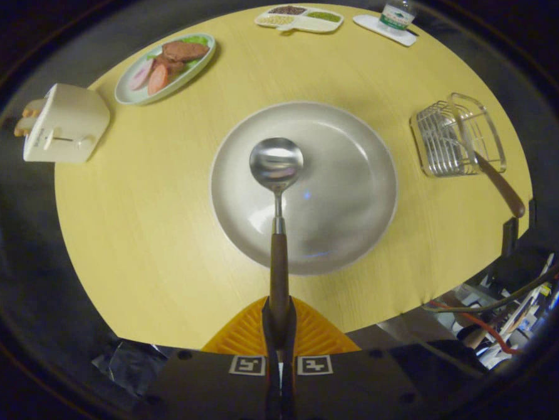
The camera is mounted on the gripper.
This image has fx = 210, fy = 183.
Find the distance between the spoon at (276, 177) and the camera. In cm, please. Round it. Leave out the unit. 18
Quick one: pixel (203, 356) nearer the lens than the grey round plate at (340, 177)? Write 1 for yes and 0 for no. 1
Tell me how far it is between the grey round plate at (340, 177) and the spoon at (276, 177). In cm, please. Round it. Leave out the unit. 8
Would you say pixel (182, 275) is behind pixel (282, 313), depth-wise, from the camera's view? Write 1 for yes and 0 for no. 1
